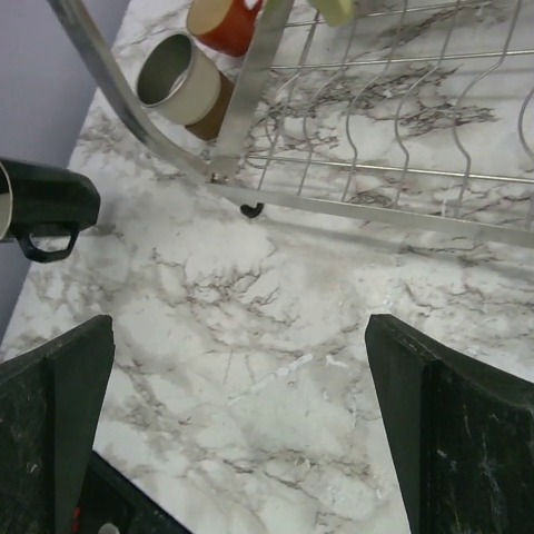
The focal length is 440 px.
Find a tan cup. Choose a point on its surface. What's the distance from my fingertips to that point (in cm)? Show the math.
Where the fingertips would meet: at (240, 322), depth ≈ 14.9 cm
Tan cup: at (183, 86), depth ≈ 38.8 cm
Ahead = object depth − fingertip depth = 38.8 − 14.9 = 23.9 cm
Right of the fingertips ≈ -6.2 cm
Down from the fingertips ≈ -18.1 cm
Total distance = √(ahead² + right² + down²) = √(23.9² + (-6.2)² + (-18.1)²) = 30.6 cm
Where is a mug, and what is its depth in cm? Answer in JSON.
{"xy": [49, 200], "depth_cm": 43.2}
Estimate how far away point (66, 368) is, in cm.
11.1
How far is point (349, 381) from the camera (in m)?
0.319
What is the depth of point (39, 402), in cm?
9.7
